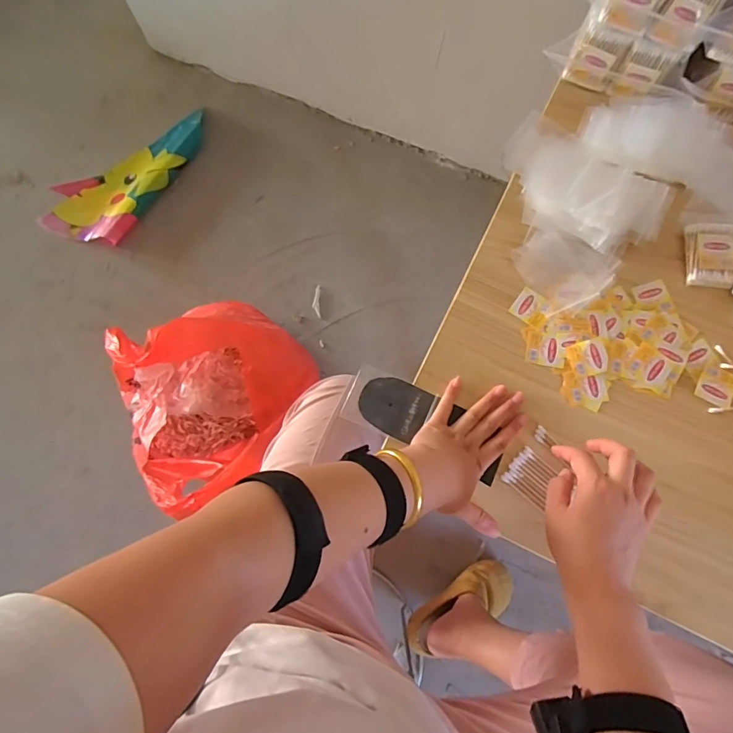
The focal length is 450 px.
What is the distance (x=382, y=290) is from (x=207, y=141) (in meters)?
0.581

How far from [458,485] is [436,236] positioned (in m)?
0.799

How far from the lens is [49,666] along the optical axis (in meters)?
0.159

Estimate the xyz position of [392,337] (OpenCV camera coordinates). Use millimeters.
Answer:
(59, -67, 1029)

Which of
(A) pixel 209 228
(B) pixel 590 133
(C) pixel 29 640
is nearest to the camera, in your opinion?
(C) pixel 29 640

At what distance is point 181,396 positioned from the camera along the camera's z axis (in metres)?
0.777

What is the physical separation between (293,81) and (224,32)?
20.4 cm

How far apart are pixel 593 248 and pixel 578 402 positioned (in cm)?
18.3

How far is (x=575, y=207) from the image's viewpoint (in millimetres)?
510

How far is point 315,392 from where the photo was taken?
24.33 inches

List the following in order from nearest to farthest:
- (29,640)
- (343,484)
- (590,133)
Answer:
(29,640), (343,484), (590,133)

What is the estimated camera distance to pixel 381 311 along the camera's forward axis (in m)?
1.051

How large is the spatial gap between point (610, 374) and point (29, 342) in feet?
3.912

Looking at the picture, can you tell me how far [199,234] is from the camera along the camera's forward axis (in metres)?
1.042

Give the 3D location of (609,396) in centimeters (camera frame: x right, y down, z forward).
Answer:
(27.0, 3.3, 49.9)

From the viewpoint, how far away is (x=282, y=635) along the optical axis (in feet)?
1.242

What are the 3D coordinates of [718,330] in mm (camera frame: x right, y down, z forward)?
(398, -40, 509)

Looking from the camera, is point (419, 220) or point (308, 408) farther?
point (419, 220)

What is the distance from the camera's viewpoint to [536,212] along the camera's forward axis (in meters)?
0.549

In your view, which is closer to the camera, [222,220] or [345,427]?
[345,427]

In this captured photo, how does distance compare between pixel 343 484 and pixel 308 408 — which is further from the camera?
pixel 308 408

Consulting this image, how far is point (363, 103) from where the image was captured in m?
1.116

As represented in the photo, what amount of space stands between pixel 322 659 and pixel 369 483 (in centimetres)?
15.4
